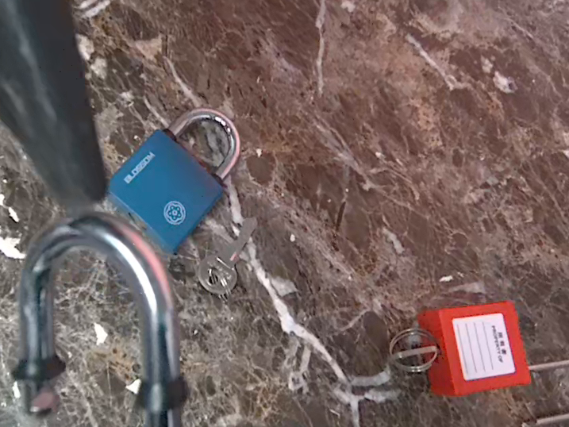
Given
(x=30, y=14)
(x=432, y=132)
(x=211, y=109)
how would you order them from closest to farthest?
1. (x=30, y=14)
2. (x=211, y=109)
3. (x=432, y=132)

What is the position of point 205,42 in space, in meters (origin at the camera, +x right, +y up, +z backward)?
(-0.045, 0.089, -0.293)

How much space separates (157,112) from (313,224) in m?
0.098

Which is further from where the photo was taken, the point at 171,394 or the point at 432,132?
the point at 432,132

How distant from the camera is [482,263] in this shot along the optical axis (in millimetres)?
313

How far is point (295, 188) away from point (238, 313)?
0.228ft

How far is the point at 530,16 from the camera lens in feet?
1.229

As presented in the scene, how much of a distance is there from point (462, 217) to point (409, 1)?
0.437 ft

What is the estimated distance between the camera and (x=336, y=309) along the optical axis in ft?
0.913

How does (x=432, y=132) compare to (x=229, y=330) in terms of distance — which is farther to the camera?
(x=432, y=132)

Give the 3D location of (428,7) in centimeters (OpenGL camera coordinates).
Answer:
(9.0, 12.3, -34.9)

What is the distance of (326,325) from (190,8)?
0.177m

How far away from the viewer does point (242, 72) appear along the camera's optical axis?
295 millimetres

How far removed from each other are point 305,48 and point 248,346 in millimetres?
161

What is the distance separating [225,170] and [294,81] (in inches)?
2.70

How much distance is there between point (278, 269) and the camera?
274 mm

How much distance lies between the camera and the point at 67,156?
0.228ft

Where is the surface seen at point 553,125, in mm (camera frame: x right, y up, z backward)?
(168, 53, -356)

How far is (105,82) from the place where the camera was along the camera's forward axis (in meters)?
0.269

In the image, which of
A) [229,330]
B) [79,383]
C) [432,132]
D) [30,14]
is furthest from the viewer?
[432,132]

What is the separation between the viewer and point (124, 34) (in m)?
0.278

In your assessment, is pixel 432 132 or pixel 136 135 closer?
pixel 136 135

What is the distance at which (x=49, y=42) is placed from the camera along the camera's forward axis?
2.49 inches
